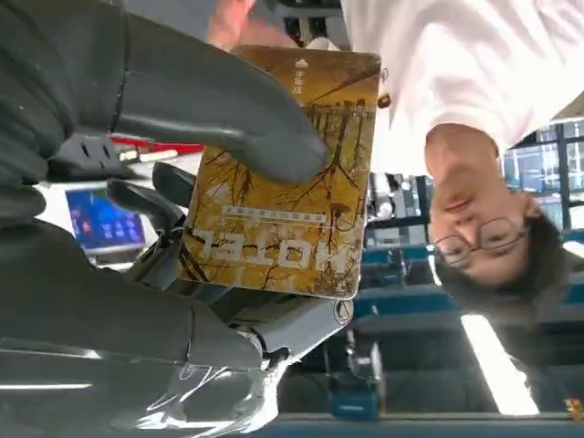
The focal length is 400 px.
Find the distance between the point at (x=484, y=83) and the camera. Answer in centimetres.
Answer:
I'd say 62.2cm.
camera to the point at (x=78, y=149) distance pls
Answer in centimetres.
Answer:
About 125.4cm from the camera.
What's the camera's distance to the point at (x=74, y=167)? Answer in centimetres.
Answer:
About 121.6cm.
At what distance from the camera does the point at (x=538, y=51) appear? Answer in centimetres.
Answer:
Roughly 58.7cm from the viewpoint.
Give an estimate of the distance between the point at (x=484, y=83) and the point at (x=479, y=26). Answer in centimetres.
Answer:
Roughly 8.8cm in a straight line.
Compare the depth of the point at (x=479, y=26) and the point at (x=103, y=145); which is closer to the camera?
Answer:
The point at (x=479, y=26) is closer to the camera.
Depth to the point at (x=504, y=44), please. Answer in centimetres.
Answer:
Somewhere near 59.5cm.
